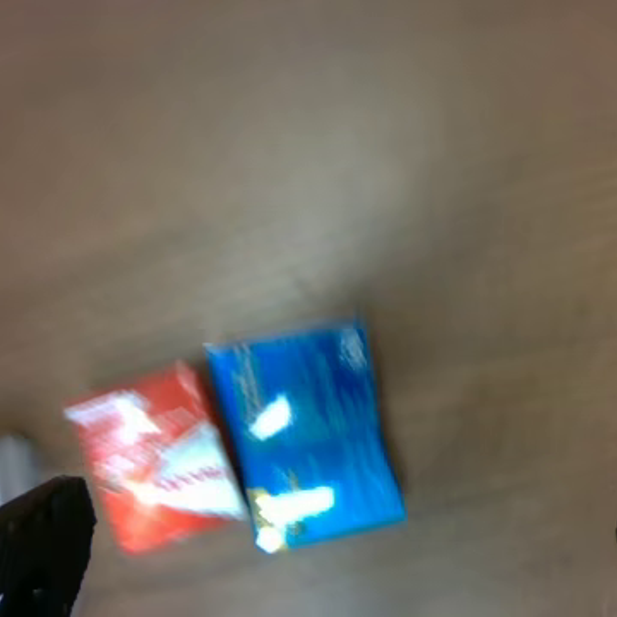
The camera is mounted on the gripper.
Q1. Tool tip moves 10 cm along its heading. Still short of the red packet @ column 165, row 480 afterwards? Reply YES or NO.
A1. YES.

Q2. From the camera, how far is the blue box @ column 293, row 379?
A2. 29.2 cm.

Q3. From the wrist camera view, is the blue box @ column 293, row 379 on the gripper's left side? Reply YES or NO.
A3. YES.

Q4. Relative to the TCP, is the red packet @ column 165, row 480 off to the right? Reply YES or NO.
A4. NO.

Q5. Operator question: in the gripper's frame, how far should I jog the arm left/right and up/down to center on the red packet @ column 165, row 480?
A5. 9.9 cm to the left, 13.6 cm down.

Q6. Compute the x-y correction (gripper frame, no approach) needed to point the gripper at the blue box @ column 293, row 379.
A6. 3.0 cm to the left, 8.5 cm down.

